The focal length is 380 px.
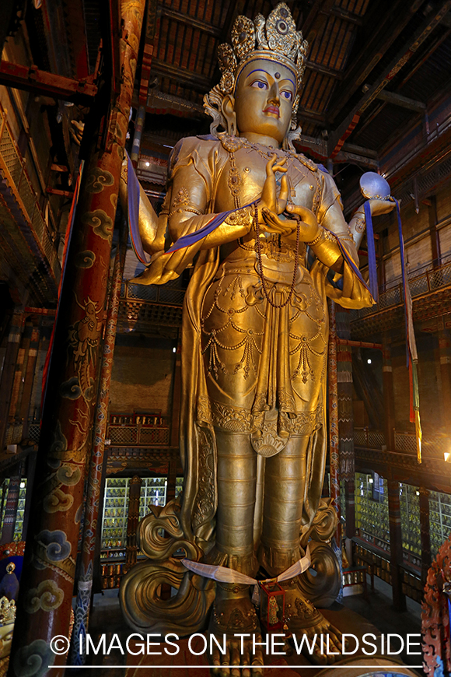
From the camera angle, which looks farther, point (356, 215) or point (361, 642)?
point (356, 215)

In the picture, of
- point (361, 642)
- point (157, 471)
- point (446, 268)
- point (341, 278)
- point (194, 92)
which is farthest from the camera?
point (157, 471)

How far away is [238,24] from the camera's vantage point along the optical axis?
3646 millimetres

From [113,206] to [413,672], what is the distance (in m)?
3.19

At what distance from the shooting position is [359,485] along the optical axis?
41.0 feet

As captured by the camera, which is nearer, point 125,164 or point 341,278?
point 125,164

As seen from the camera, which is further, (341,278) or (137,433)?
(137,433)

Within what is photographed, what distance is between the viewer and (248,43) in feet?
11.7

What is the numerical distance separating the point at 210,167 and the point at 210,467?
252 centimetres

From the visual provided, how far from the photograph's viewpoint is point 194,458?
3.02m

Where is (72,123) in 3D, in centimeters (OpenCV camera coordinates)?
(-119, -167, 295)

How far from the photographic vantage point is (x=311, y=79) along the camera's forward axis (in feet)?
19.3

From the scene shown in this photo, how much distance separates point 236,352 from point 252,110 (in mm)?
2268

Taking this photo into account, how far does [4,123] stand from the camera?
492 centimetres

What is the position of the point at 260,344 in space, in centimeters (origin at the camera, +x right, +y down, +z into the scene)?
(28, 5, 302)

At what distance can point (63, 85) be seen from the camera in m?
2.12

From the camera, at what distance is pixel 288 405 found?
9.61 ft

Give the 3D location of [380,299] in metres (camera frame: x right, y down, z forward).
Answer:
(4.46, -1.12, 10.94)

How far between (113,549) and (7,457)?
4466 mm

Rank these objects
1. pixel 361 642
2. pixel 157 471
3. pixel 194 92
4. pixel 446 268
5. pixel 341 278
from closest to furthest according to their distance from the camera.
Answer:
pixel 361 642 → pixel 341 278 → pixel 194 92 → pixel 446 268 → pixel 157 471

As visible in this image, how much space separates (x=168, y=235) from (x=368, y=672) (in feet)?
10.2

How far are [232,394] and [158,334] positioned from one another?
26.4 feet

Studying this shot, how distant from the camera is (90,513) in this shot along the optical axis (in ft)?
13.1
